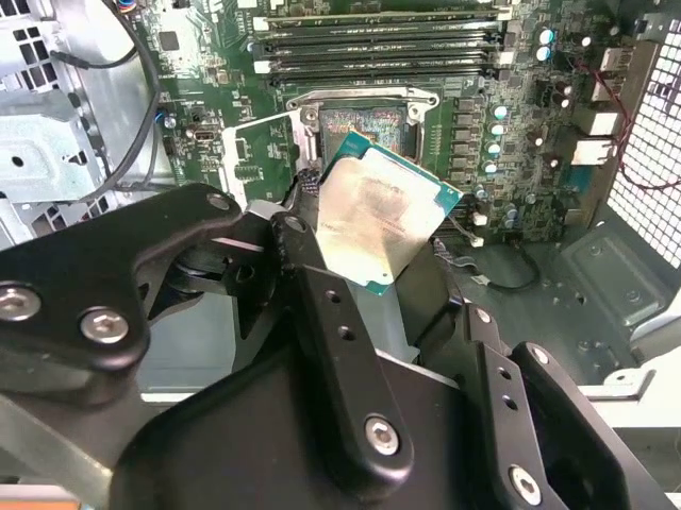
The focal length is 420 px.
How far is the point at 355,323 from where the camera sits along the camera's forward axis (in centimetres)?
8.3

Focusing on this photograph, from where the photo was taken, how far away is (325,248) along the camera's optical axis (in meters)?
0.151

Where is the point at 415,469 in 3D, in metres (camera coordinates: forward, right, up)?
(0.067, 0.012, -0.035)

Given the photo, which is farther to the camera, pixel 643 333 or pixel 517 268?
pixel 517 268

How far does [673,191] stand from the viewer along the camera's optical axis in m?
0.225

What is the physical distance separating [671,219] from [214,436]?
10.37 inches

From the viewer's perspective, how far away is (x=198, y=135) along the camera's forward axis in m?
0.295

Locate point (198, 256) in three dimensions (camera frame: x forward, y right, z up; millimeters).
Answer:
(101, -33, -1)

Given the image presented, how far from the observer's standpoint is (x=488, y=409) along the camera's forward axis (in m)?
0.079

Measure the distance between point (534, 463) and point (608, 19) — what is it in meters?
0.285

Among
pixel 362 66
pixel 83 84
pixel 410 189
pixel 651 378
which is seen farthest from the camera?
pixel 83 84

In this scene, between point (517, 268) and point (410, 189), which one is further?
point (517, 268)

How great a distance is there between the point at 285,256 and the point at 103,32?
0.885 ft

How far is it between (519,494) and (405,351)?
203mm

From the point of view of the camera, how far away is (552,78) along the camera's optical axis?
272 millimetres

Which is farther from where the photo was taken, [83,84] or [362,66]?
[83,84]

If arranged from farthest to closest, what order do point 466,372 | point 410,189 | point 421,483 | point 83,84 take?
point 83,84, point 410,189, point 466,372, point 421,483

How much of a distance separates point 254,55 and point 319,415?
0.246 m

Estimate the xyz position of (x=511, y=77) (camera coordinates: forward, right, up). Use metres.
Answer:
(0.273, 0.113, 0.115)

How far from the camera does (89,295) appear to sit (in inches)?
2.49

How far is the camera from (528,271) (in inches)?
12.55

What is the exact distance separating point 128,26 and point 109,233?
0.775ft

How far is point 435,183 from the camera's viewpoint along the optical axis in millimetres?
139
